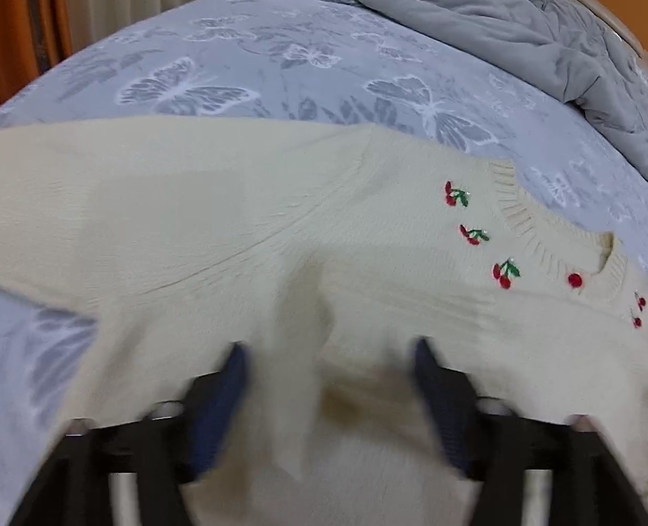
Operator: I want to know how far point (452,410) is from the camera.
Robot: approximately 7.7 cm
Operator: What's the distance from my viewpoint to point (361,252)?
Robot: approximately 18.0 cm
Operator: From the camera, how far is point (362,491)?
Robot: approximately 10.6 cm
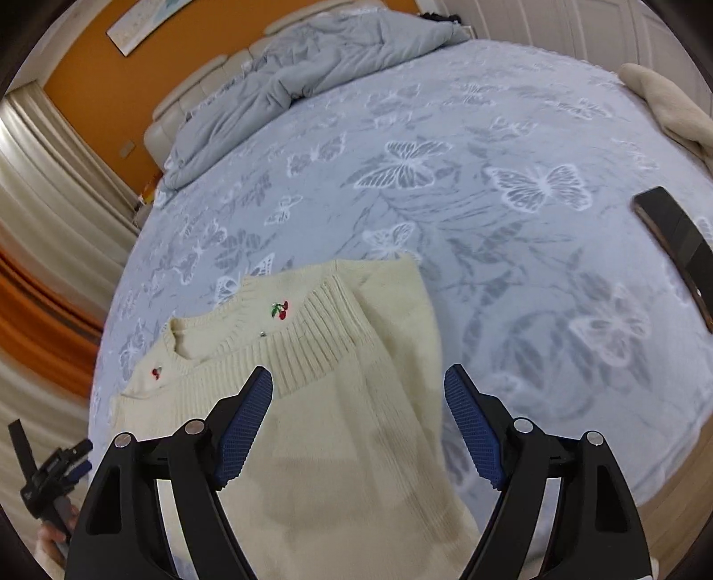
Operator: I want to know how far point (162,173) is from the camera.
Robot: approximately 148.4 cm
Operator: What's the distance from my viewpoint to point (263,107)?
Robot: approximately 80.2 cm
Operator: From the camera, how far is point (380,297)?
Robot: approximately 21.3 cm
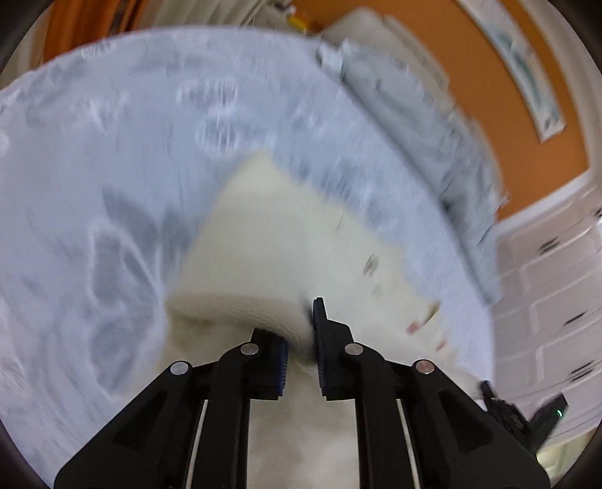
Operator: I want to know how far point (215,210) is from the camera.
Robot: approximately 17.0 cm
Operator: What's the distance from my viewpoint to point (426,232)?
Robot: approximately 52.3 cm
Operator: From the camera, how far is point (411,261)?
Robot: approximately 38.3 cm
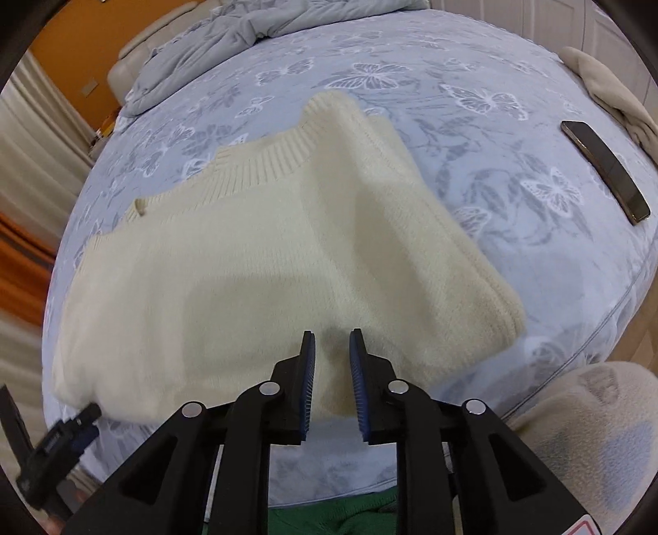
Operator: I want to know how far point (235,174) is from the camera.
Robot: approximately 22.7 cm
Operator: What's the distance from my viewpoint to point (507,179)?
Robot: approximately 17.5 cm
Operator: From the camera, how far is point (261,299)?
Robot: approximately 15.8 cm
